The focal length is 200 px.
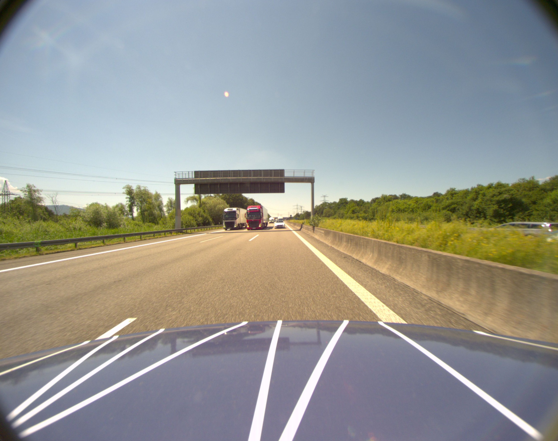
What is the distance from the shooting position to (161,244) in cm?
1549

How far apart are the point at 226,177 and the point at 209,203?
36133mm

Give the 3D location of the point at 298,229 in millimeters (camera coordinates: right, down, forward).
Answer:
(2770, 1007, 29567)

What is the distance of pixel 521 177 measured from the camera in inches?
2466

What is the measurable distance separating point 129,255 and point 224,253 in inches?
212

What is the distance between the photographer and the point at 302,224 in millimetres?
26699

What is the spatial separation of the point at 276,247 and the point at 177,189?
2312 centimetres

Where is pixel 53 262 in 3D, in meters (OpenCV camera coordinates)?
(-10.50, 1.85, 9.07)

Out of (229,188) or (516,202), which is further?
(516,202)

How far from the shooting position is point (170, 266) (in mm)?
7357

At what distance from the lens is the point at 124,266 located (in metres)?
7.82

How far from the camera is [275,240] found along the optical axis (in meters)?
15.4

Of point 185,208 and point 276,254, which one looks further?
point 185,208

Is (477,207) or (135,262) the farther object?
(477,207)

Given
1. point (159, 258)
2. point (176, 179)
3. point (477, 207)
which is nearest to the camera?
point (159, 258)

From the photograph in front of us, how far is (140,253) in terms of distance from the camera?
1086cm

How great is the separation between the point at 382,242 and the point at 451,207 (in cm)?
8355

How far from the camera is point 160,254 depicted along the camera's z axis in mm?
10438

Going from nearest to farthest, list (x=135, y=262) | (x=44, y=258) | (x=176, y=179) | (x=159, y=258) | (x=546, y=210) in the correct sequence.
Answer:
(x=135, y=262) → (x=159, y=258) → (x=44, y=258) → (x=176, y=179) → (x=546, y=210)

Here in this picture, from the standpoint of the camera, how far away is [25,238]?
57.6 ft

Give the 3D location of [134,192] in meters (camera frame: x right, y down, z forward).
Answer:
(-40.80, -8.32, 54.80)

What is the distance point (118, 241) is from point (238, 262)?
16608mm

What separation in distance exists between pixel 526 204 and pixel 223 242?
76.7 meters
